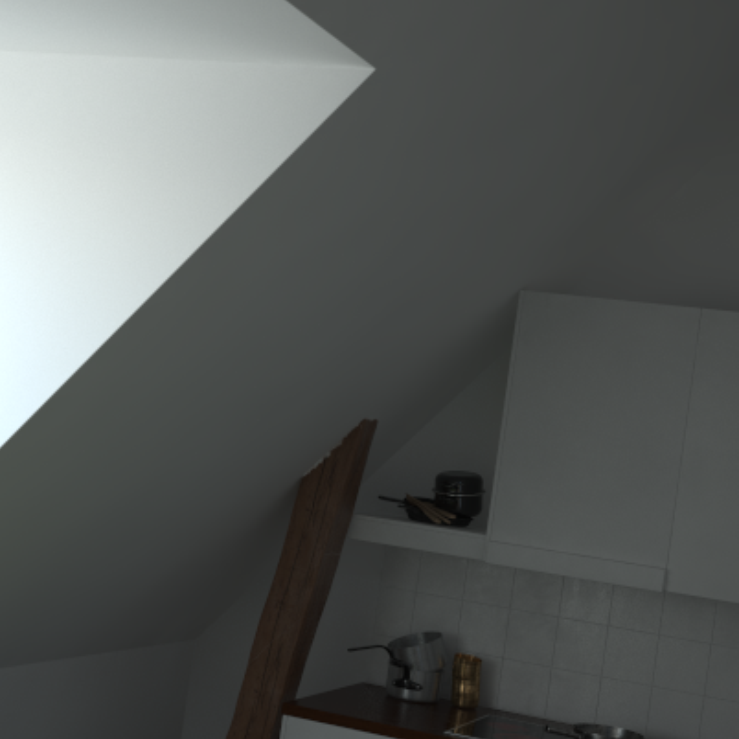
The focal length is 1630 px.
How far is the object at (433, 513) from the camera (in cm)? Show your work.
Endpoints: (397, 506), (479, 507)
True size ≈ 28.4 cm
Size in the image = √((479 − 397)² + (507 − 506)²) = 82 px
Depth = focal length × true size ÷ size in the image = 1630 × 28.4 ÷ 82 = 564.5 cm
